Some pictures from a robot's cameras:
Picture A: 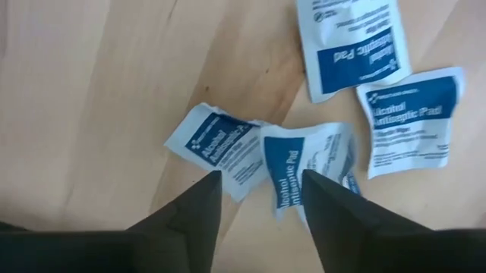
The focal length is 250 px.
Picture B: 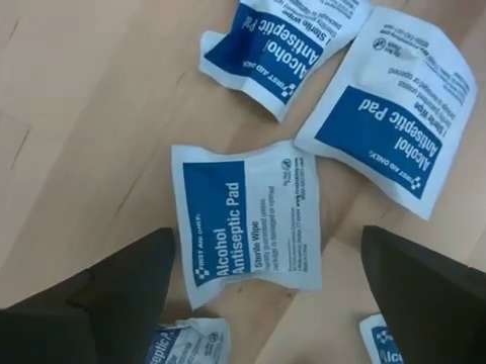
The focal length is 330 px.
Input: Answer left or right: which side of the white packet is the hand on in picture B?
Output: left
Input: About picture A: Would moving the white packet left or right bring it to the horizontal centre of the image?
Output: left
